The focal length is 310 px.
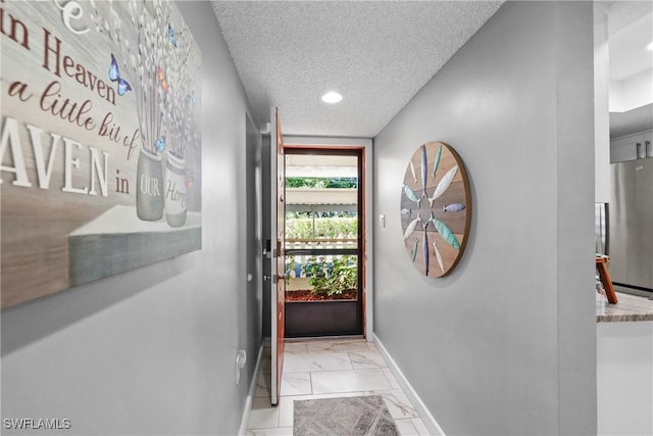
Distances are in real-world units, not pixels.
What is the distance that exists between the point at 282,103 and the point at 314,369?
241cm

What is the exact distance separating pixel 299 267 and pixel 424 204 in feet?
6.99

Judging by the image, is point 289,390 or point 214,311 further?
point 289,390

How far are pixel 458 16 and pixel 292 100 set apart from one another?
1.36 meters

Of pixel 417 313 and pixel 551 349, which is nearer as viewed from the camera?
pixel 551 349

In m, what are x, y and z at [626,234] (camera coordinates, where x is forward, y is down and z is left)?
(2.80, 0.15, -2.68)

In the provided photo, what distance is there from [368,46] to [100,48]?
1484 millimetres

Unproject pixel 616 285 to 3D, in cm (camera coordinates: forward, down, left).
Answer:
(293, 63, -271)

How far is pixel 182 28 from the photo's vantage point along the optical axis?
0.92m

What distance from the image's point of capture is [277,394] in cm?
238

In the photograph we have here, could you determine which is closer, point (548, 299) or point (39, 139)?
point (39, 139)

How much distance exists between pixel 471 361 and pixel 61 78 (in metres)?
1.88

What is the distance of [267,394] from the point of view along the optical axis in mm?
2574

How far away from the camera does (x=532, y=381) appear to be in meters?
1.22

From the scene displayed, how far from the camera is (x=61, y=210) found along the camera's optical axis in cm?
42

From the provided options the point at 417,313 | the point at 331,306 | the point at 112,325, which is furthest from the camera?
the point at 331,306

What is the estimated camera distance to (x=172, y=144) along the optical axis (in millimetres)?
817

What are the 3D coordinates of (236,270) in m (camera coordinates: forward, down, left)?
(1.94, 0.32, 0.56)

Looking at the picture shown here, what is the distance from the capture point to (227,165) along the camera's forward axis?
1.67 meters

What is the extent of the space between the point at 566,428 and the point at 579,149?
996mm

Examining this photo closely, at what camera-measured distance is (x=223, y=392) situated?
1.57 metres

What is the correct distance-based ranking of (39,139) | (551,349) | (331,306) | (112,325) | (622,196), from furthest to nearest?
(331,306) > (622,196) > (551,349) > (112,325) > (39,139)

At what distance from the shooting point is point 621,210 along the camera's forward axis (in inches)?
112
